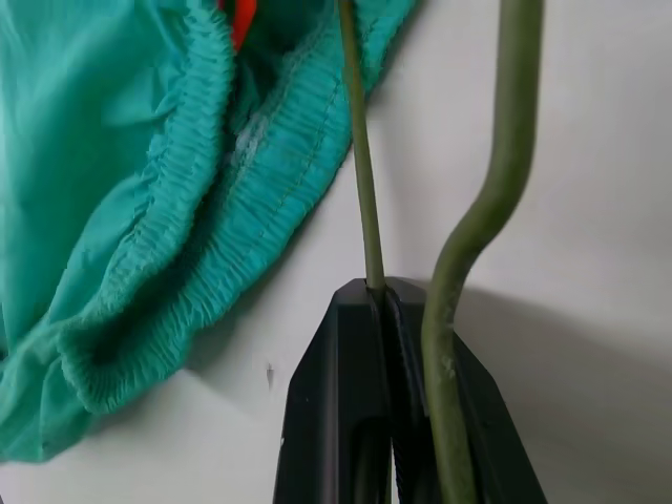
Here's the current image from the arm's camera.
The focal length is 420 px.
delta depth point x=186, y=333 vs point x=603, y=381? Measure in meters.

0.028 m

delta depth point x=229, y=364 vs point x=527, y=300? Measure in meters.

0.036 m

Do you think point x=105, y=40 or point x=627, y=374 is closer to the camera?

Point x=627, y=374

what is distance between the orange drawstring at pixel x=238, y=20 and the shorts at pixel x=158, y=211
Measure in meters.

0.049 m

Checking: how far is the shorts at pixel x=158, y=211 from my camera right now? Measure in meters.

0.102 m

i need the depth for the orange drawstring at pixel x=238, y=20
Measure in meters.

0.094 m

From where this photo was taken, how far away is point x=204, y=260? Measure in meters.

0.106 m

